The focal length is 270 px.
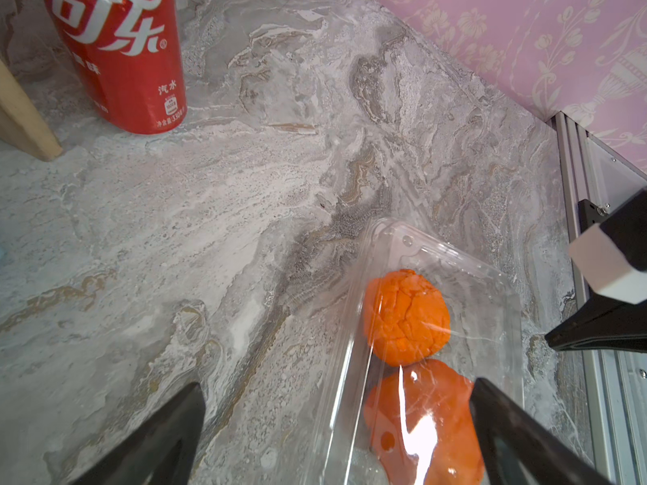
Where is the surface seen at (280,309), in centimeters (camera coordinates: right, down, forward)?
(-3.3, 4.9, 21.6)

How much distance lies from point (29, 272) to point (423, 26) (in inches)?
25.13

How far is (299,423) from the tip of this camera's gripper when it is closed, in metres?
0.120

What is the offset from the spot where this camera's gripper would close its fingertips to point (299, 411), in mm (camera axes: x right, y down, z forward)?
(-22, 62, 99)

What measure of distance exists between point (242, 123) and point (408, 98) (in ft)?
0.782

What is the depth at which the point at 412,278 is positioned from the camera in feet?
0.671

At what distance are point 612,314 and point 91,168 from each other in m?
0.396

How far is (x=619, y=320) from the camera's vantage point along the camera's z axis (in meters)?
0.183

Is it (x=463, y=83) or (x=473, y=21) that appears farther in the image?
(x=473, y=21)

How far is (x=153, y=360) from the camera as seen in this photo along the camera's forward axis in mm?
181

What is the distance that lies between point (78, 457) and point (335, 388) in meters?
0.151

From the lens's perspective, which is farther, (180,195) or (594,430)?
(594,430)

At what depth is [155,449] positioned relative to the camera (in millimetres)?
73

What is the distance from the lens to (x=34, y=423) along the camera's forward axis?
6.13 inches

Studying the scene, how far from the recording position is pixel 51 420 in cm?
15.8

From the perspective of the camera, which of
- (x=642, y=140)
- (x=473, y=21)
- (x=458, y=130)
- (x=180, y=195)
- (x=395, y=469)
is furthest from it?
(x=642, y=140)

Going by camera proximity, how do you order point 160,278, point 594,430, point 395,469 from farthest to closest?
point 594,430 > point 160,278 > point 395,469

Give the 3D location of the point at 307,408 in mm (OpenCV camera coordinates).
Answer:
(-10, 111, 197)

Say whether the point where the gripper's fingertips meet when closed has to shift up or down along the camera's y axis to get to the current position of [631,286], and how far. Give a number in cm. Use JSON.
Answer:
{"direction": "up", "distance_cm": 2.7}

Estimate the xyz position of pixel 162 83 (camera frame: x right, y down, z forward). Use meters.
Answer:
(-0.112, -0.105, 0.197)

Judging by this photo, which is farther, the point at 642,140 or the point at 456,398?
the point at 642,140

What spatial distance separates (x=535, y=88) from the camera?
51.5 cm

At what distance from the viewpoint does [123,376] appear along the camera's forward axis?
0.174m

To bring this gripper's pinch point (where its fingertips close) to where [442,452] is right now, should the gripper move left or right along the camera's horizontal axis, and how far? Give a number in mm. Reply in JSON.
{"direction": "right", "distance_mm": 70}

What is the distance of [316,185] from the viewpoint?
0.885 ft

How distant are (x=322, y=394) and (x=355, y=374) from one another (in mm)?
30

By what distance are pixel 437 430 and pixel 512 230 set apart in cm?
27.2
